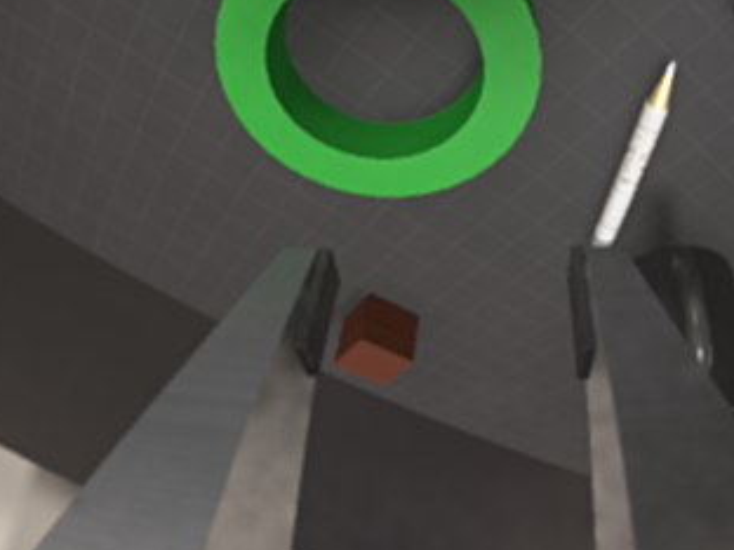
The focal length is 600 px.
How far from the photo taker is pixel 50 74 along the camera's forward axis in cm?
24.5

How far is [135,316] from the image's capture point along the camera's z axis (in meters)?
1.879

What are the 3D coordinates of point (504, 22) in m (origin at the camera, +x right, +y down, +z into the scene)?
(0.041, -0.078, 0.170)

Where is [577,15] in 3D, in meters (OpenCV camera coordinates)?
(0.071, -0.091, 0.185)

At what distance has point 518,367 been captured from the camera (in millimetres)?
357

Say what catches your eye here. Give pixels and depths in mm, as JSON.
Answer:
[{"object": "cube", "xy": [377, 339], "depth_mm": 307}, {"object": "pen", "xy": [634, 161], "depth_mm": 217}]

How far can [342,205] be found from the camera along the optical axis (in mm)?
276

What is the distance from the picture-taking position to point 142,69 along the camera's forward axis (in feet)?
0.774

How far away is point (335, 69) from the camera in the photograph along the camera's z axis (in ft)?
0.727

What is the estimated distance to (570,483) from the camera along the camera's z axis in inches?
94.12

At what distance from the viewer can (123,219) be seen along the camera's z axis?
0.313 meters
